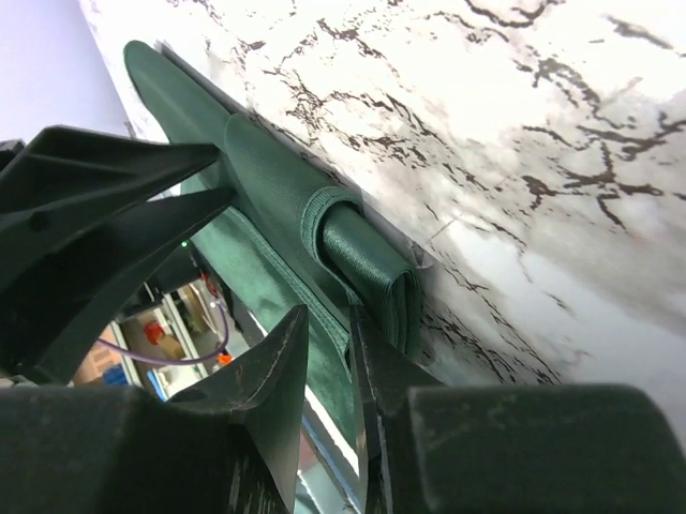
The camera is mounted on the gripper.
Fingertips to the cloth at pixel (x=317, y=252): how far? 0.030 meters
